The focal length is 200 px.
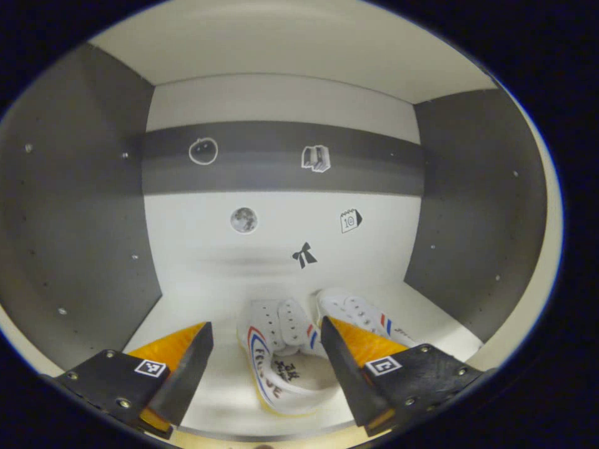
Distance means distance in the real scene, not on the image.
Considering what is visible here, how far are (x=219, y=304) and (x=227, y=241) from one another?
131 mm

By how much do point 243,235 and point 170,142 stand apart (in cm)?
20.0

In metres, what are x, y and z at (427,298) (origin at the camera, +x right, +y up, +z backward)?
(0.266, -0.162, -0.314)

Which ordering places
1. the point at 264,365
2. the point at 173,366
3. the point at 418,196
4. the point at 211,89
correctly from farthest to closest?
the point at 418,196, the point at 211,89, the point at 264,365, the point at 173,366

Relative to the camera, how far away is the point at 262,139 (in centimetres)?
25.9

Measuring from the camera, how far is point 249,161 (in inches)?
10.35

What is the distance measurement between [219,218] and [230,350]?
21.5cm

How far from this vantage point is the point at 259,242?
0.975ft

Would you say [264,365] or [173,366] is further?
[264,365]

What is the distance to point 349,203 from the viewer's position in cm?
31.2

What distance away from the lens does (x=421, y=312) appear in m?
0.276

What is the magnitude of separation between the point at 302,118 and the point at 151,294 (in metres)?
0.401

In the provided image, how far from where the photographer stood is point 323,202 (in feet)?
0.992

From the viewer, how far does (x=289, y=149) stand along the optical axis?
0.270 meters

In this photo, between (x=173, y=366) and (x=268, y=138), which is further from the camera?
(x=268, y=138)

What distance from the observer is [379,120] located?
0.288 m

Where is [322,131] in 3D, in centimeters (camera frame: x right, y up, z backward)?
(4.1, 16.0, -27.3)

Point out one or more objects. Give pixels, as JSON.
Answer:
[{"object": "shoe cabinet", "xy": [72, 217]}, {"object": "white shoe", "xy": [278, 374]}]
